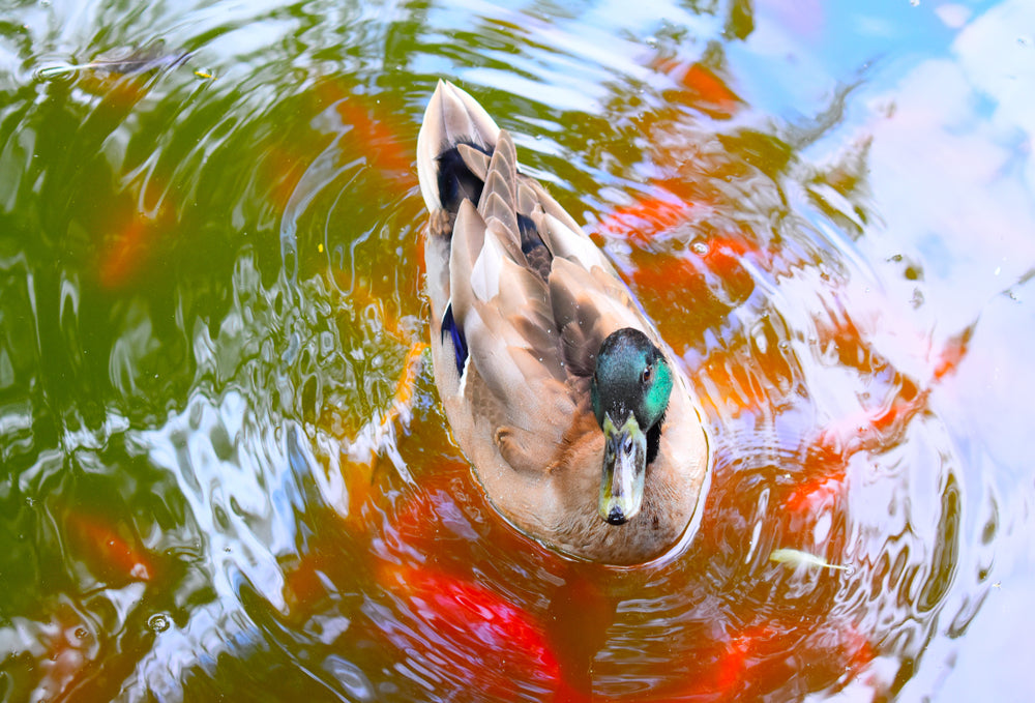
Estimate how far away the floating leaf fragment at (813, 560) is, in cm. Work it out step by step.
Endpoints: (770, 553), (849, 568)
True span ≈ 28.7 cm
Span in the image = √((849 - 770)² + (568 - 553)²) = 80 px
Focal length ≈ 990 px
Depth = focal length · true span / span in the image = 990 · 28.7 / 80 = 355.2 cm
